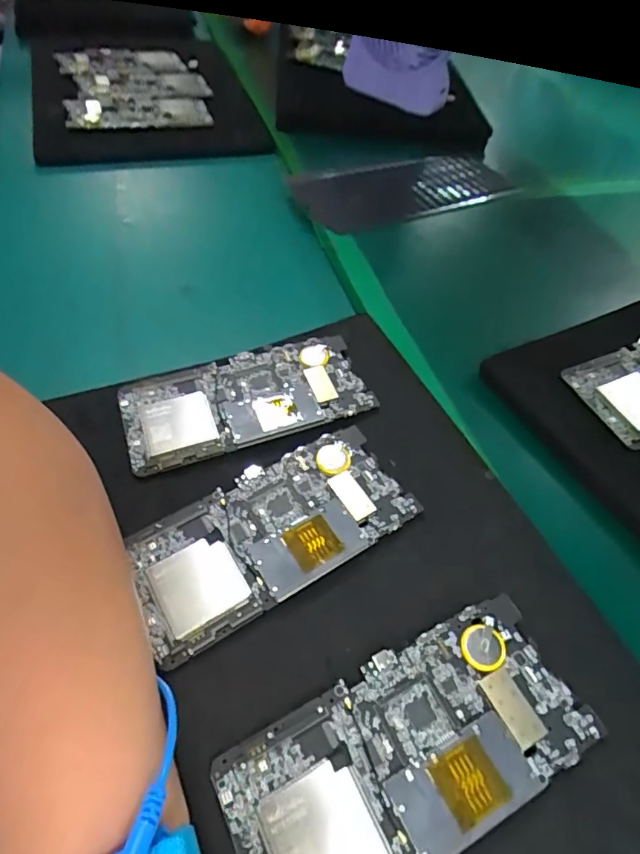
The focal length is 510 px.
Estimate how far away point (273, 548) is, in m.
0.27
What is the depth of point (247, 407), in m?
0.32
